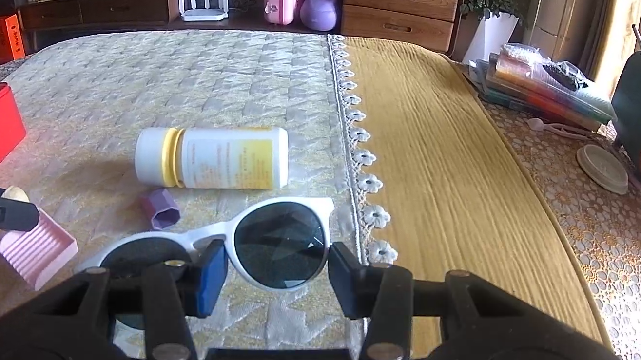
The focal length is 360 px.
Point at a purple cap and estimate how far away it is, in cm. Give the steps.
Position in the image: (158, 204)
Edge pixels: (151, 191), (169, 226)
Size in pixels = √((169 - 151)² + (226 - 191)²) = 39 px
Physical size ≈ 2.7 cm
Depth = focal length · physical size / size in pixels = 360 · 2.7 / 39 = 24.9 cm
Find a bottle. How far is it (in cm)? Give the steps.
Position in the image: (188, 158)
Edge pixels: (135, 158), (287, 158)
Size in pixels = 287 - 135 = 152 px
Physical size ≈ 10.9 cm
Depth = focal length · physical size / size in pixels = 360 · 10.9 / 152 = 25.8 cm
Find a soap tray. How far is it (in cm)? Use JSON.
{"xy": [47, 248], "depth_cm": 20.0}
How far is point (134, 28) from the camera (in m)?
1.720
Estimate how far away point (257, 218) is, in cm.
13.9
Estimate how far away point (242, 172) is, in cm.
24.9
